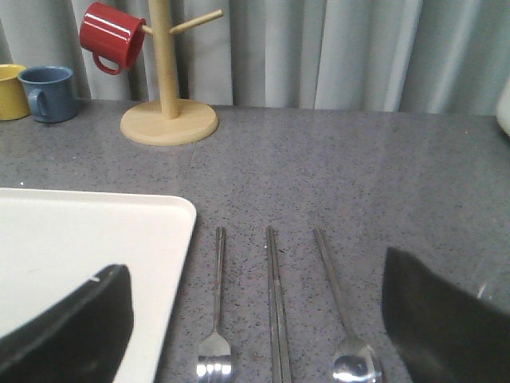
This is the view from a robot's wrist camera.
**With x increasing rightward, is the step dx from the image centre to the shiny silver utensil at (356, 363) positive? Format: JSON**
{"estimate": "yes"}

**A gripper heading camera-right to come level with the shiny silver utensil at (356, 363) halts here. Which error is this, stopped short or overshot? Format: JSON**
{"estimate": "stopped short"}

